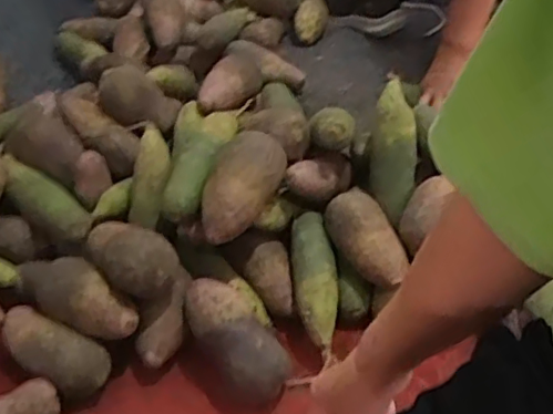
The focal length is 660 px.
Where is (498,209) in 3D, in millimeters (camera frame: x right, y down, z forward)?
(119, 1, 363)

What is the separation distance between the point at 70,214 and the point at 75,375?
0.210m

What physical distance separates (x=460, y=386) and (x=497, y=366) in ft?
0.081

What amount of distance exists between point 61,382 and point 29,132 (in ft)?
1.198

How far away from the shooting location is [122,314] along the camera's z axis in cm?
73.7

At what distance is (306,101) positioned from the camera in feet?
4.063

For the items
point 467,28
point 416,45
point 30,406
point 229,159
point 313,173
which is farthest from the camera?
point 416,45

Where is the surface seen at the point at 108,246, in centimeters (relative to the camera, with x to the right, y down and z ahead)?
(-19.2, 4.5, 75.1)

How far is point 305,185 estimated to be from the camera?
0.849 m

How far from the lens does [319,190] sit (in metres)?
0.862

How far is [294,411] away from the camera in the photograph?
2.447 ft

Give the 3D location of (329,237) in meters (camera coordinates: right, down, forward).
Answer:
(0.068, 0.039, 0.851)

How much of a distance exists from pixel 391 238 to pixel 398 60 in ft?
2.159

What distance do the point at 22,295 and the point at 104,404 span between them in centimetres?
17.2

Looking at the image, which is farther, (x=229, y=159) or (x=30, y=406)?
(x=229, y=159)

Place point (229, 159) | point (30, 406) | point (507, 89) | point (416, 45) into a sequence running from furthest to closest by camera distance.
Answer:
1. point (416, 45)
2. point (229, 159)
3. point (30, 406)
4. point (507, 89)

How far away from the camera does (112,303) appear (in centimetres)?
73.9

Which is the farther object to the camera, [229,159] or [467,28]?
[467,28]

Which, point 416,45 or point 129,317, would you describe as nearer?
point 129,317

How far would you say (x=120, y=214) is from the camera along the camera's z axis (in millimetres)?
867

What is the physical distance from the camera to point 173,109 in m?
1.040

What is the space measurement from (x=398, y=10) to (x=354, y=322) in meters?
0.833

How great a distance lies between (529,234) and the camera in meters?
0.350
